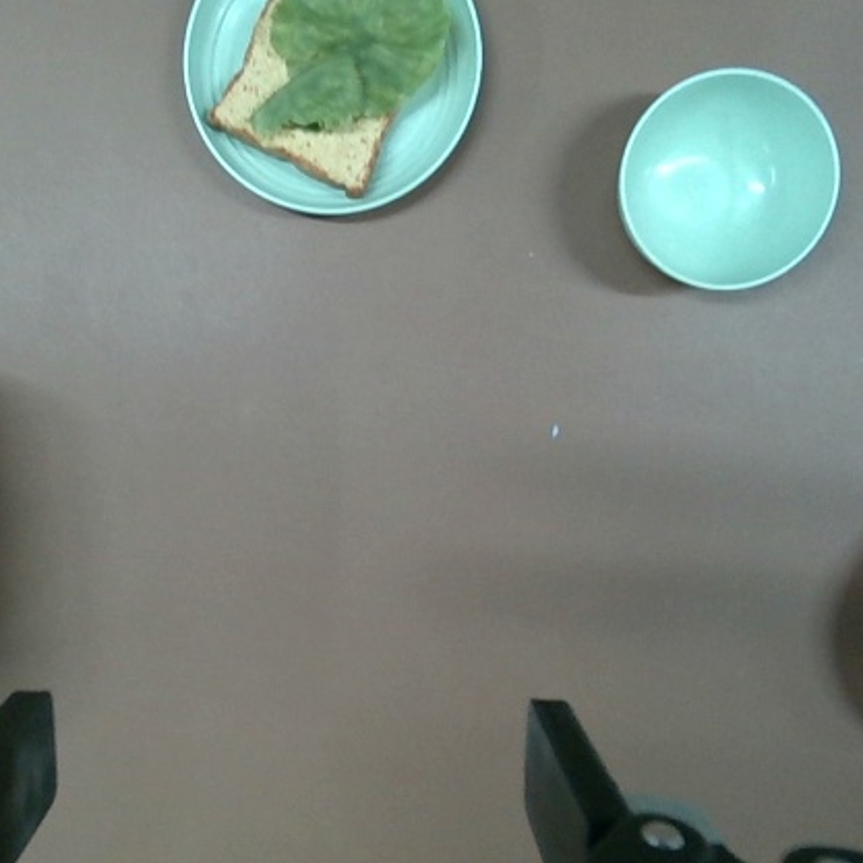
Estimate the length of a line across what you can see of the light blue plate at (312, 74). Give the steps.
Physical span ≈ 20.0 cm
Endpoints: (185, 74), (481, 74)
Apparent span = 481 - 185 = 296 px
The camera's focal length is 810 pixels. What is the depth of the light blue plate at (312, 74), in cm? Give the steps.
Depth = focal length · physical span / apparent span = 810 · 20.0 / 296 = 54.7 cm
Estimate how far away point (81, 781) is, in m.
0.62
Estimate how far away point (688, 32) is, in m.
0.54
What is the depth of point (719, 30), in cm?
53.9
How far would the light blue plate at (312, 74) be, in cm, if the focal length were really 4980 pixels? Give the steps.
Depth = focal length · physical span / apparent span = 4980 · 20.0 / 296 = 336.5 cm
